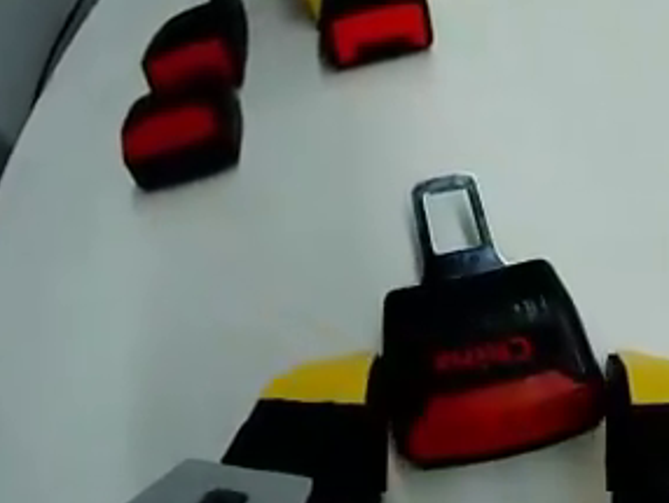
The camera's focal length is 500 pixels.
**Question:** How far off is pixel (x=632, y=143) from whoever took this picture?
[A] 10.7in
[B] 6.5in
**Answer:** [B] 6.5in

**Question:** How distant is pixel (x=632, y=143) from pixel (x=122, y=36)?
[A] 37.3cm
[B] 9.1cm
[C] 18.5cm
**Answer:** [A] 37.3cm

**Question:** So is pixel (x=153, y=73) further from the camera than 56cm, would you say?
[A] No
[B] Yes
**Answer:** [A] No

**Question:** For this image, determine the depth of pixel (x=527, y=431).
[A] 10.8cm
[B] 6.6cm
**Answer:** [A] 10.8cm

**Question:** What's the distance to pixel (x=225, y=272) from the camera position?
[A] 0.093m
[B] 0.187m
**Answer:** [B] 0.187m

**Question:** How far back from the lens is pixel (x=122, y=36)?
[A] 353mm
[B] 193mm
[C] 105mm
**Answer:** [A] 353mm

